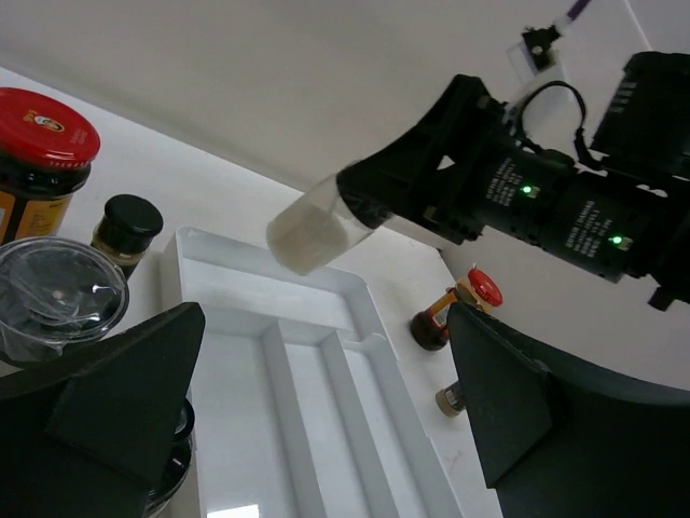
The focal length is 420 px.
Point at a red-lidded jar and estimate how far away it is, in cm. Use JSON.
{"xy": [49, 142], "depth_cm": 25.1}
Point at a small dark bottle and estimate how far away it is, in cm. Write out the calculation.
Location: (130, 223)
Edge pixels: (103, 216), (148, 246)
Span in pixels = √((148 - 103)² + (246 - 216)²) = 54 px
Physical span ≈ 3.6 cm
Distance from the camera = focal length · physical span / span in pixels = 420 · 3.6 / 54 = 28.0 cm
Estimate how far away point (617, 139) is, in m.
0.227
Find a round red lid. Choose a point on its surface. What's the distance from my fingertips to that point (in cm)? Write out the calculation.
Where the fingertips would meet: at (323, 312), depth ≈ 14.9 cm
Round red lid: at (485, 286), depth ≈ 59.6 cm
Forward = object depth - fingertip depth = 59.6 - 14.9 = 44.7 cm
Right of the fingertips ≈ 21.6 cm
Down from the fingertips ≈ 1.4 cm
Total distance = √(forward² + right² + down²) = √(44.7² + 21.6² + 1.4²) = 49.7 cm
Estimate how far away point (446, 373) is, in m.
0.645
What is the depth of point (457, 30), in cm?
61.8
